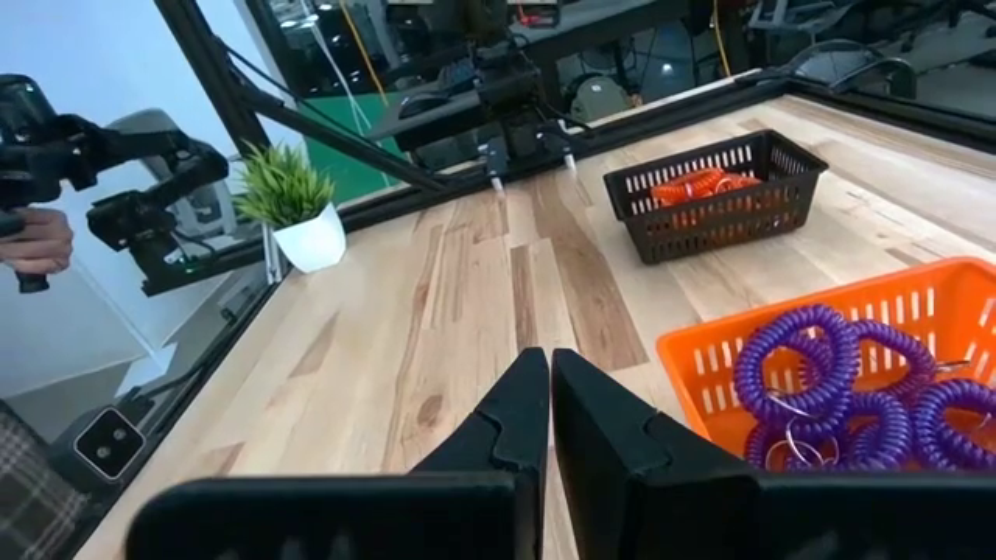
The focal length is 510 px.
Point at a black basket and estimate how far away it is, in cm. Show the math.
Location: (732, 210)
Opposite edges: (623, 222), (827, 166)
Size in pixels = √((827 − 623)² + (222 − 166)²) = 212 px
Actual size ≈ 15.1 cm
Depth = focal length × actual size / size in pixels = 510 × 15.1 / 212 = 36.3 cm
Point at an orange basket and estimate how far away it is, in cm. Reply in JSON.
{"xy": [934, 304], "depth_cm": 24.3}
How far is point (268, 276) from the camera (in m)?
0.691
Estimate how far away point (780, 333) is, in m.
0.234
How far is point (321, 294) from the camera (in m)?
0.592
